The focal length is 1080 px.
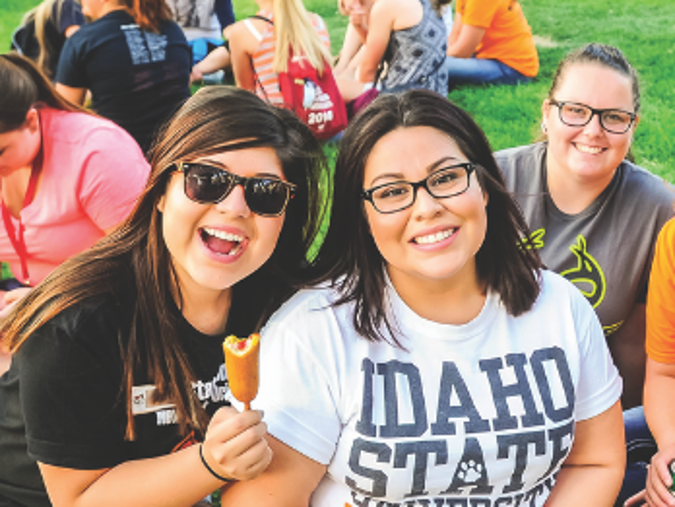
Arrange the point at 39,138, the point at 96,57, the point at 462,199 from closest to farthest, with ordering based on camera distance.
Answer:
the point at 462,199 → the point at 39,138 → the point at 96,57

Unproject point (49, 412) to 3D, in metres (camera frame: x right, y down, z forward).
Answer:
(-0.63, 0.36, 2.53)

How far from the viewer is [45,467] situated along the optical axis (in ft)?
8.51

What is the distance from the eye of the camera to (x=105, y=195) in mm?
3934

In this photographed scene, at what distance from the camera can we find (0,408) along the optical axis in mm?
2860

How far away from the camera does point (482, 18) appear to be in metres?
7.68

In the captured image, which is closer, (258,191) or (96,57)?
(258,191)

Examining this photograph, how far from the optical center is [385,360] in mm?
2453

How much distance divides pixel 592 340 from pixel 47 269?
234 centimetres

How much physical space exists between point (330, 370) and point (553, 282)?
0.61 m

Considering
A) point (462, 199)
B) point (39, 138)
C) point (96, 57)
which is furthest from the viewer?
point (96, 57)

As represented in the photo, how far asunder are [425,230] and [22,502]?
1274 millimetres

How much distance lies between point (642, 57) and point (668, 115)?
1.52 metres

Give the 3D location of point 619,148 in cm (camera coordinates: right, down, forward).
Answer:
(82, -31, 310)

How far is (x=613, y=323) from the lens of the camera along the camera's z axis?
3.29 metres

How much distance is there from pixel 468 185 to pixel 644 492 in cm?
108

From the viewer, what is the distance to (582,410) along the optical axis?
259 cm

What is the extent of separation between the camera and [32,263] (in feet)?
13.7

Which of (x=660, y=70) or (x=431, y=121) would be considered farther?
(x=660, y=70)

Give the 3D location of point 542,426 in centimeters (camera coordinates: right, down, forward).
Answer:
(47, 40, 245)

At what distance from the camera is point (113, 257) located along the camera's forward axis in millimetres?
2613

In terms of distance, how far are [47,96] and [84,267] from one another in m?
1.55
